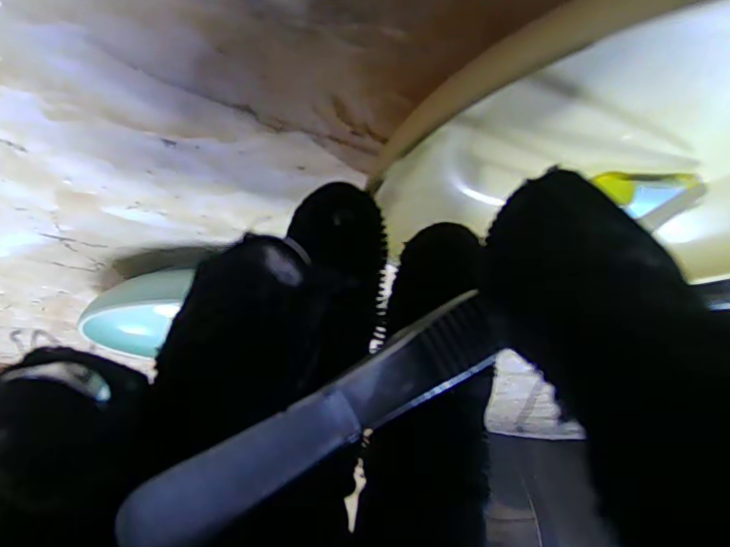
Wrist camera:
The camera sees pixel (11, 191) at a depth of 5.1 inches.
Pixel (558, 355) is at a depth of 2.9 inches.
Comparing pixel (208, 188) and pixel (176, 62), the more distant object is pixel (208, 188).
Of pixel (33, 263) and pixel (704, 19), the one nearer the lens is pixel (704, 19).
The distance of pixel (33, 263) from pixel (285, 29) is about 5.6 inches.
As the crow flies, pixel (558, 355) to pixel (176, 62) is 2.9 inches.
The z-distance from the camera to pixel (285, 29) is 3.4 inches.
